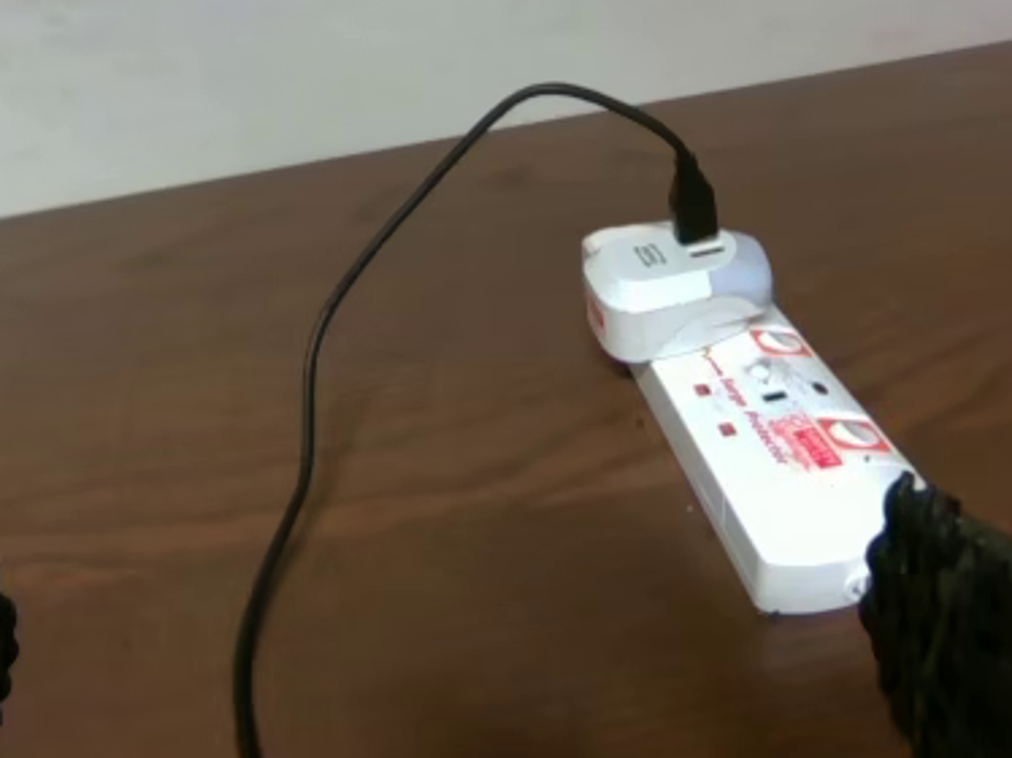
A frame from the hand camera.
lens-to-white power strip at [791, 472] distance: 279 mm
